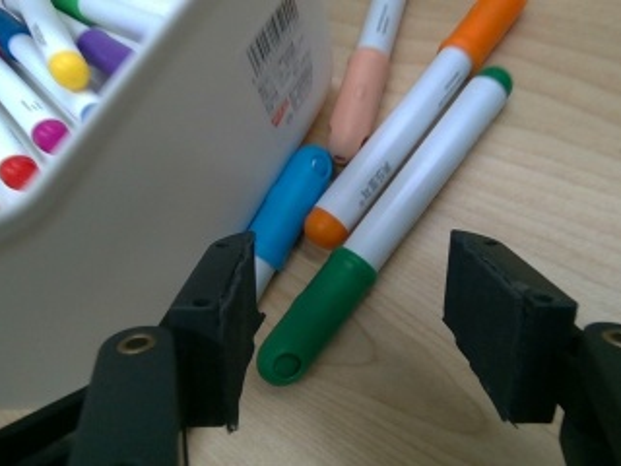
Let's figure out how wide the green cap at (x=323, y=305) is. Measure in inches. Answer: From the image, the width of the green cap at (x=323, y=305) is estimated at 0.6 inches.
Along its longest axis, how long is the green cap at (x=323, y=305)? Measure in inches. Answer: The maximum extent of the green cap at (x=323, y=305) is roughly 1.8 inches.
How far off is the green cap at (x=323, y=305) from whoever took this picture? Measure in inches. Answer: The distance from the camera to the green cap at (x=323, y=305) is 5.2 inches.
